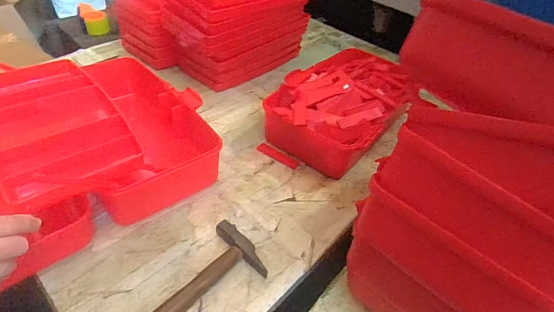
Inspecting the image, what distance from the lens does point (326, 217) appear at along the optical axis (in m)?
0.570

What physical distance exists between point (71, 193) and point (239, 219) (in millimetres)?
235

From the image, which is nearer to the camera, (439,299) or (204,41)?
(439,299)

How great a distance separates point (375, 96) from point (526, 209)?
453mm

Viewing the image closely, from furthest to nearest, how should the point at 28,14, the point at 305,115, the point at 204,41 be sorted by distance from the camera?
the point at 28,14 > the point at 204,41 > the point at 305,115

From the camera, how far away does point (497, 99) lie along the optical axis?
41.9 cm

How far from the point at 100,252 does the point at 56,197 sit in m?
0.109

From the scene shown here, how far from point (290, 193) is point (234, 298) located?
0.205 m

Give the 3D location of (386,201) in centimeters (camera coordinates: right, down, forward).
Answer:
(10.6, 4.4, 34.3)

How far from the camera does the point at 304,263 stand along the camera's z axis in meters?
0.512

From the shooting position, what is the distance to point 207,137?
1.949ft

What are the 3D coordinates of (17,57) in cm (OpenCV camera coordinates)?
(-87.4, -33.2, 119.1)

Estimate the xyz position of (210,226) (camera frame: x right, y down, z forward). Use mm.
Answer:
(-101, 108, 540)

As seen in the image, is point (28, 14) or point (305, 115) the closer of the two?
point (305, 115)

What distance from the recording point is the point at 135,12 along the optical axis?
2.633 ft

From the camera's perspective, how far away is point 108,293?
1.496 ft

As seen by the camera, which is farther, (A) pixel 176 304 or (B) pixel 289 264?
(B) pixel 289 264

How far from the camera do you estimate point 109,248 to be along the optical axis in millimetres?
500

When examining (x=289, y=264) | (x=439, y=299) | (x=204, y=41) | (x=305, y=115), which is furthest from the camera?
(x=204, y=41)

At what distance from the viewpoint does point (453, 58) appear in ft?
1.749

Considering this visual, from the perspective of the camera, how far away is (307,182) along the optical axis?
2.072 ft

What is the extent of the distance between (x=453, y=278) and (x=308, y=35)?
0.974 meters

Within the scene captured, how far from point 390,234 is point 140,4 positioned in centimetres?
72.6
